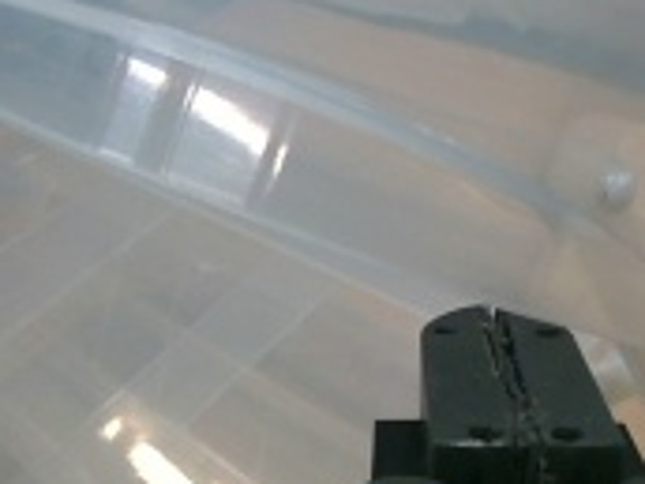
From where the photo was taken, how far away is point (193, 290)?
1.324 feet

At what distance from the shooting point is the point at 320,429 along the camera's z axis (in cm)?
33.7

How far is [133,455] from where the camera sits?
1.152 feet

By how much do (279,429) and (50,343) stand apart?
0.13 meters

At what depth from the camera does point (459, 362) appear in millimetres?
107

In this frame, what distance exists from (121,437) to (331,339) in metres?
0.10

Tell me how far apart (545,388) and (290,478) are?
0.25 metres

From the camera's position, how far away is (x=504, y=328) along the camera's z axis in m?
0.13

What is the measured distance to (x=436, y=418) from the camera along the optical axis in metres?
0.09

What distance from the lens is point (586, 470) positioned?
80mm

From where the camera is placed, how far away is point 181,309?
39.8 centimetres

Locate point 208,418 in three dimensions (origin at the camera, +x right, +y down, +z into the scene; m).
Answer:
(-0.048, 0.077, 0.356)

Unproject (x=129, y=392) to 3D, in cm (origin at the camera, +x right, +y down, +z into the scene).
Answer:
(-8.6, 6.8, 37.4)

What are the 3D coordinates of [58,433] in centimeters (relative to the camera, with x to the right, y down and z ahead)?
(-11.5, 8.5, 36.7)

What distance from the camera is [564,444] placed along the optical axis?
3.14 inches
